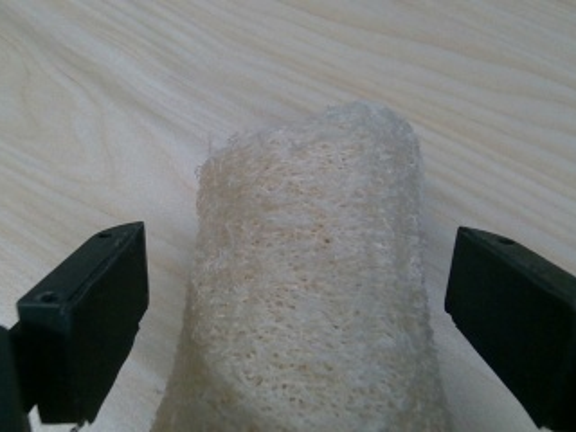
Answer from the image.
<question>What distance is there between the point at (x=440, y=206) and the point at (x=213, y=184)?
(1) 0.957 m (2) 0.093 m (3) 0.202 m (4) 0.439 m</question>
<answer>2</answer>
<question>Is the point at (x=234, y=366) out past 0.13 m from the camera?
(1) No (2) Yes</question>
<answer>1</answer>
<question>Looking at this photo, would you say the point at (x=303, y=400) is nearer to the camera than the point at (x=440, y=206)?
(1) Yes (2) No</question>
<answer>1</answer>
